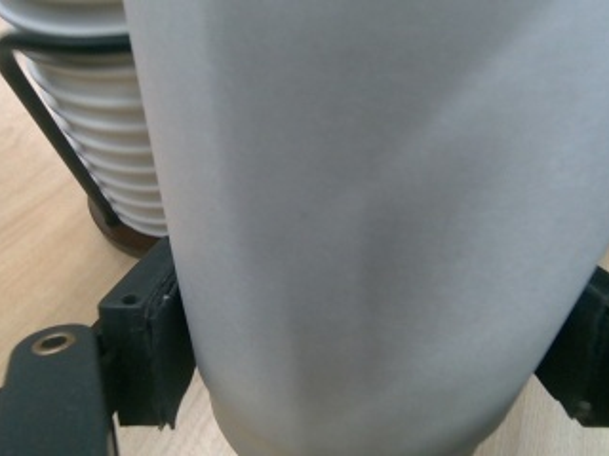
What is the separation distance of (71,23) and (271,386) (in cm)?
13.4

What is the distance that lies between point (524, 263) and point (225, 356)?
1.86 inches

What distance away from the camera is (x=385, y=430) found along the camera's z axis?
6.7 centimetres

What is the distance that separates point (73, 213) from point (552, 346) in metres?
0.257

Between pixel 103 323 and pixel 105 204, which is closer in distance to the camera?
pixel 103 323

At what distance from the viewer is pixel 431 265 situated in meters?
0.049

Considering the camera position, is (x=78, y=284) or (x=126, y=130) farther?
(x=78, y=284)

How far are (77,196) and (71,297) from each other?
7.2 centimetres

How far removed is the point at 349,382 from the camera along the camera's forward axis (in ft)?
0.203

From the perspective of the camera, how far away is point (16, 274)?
225 millimetres

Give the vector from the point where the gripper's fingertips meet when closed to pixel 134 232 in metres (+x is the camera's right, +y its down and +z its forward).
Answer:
(-0.105, -0.005, 0.117)

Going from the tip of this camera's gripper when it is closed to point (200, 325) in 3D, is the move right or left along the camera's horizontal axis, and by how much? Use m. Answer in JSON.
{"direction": "left", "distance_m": 0.028}

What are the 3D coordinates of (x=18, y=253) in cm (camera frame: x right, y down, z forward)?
(-16.2, 1.5, 23.3)

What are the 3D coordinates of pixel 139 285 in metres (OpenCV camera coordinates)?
(-0.030, 0.010, 0.075)

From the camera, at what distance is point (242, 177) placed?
4.8cm

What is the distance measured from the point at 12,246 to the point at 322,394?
24.2cm

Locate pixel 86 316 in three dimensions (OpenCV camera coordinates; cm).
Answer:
(-11.2, 4.6, 21.2)

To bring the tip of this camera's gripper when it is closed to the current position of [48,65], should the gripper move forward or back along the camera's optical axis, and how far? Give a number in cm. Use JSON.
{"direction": "forward", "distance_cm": 3.5}

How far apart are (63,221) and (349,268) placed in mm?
246

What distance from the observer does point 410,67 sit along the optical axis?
3.8 centimetres

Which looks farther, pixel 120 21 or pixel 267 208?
pixel 120 21

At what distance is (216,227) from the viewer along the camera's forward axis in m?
0.055

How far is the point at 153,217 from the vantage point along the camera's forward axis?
0.216 meters

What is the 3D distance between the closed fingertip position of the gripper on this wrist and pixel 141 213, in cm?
13.9

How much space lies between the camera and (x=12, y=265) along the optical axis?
229mm

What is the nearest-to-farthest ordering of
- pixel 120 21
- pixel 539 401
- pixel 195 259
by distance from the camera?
pixel 195 259 < pixel 120 21 < pixel 539 401

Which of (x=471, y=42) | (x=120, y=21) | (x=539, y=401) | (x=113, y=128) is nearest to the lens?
(x=471, y=42)
